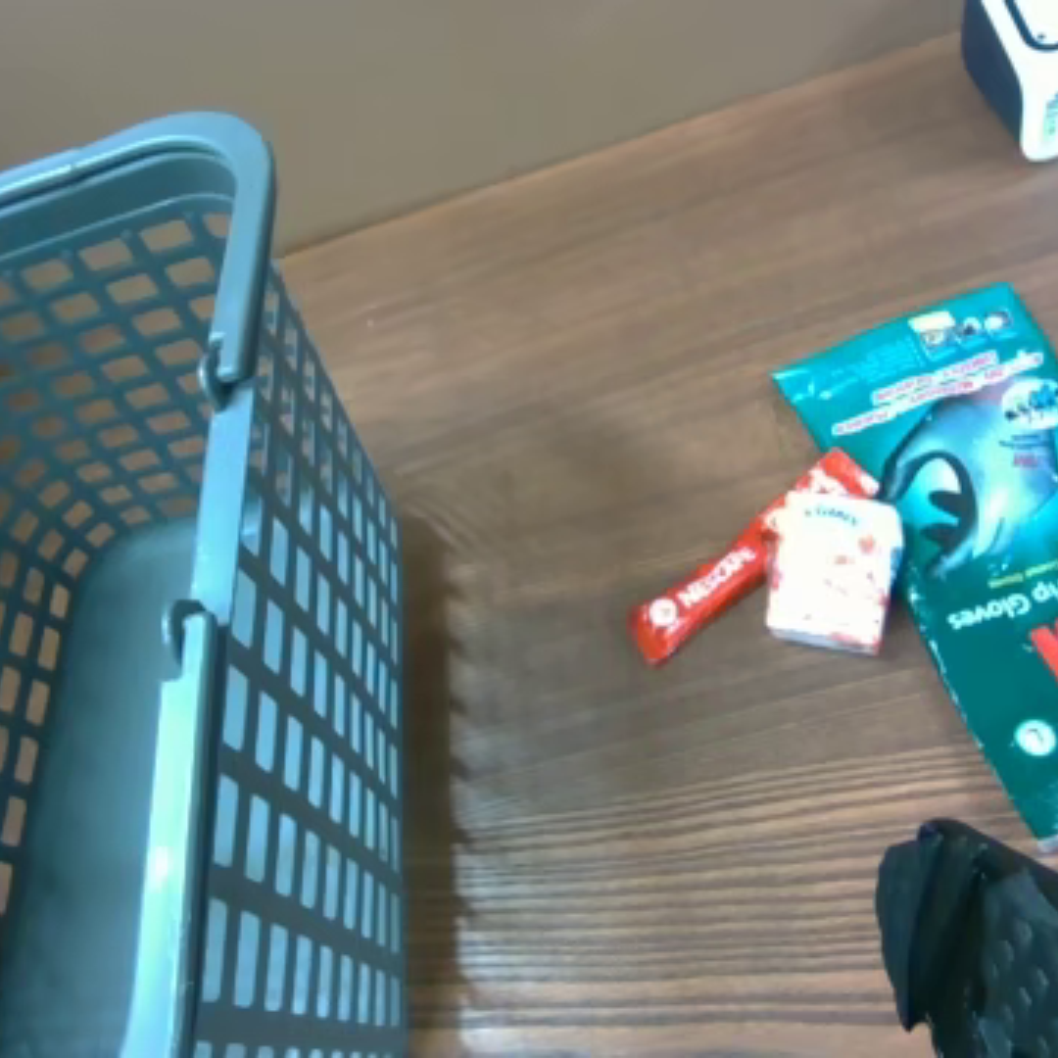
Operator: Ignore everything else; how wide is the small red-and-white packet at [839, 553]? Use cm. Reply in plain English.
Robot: I'd estimate 5.5 cm.
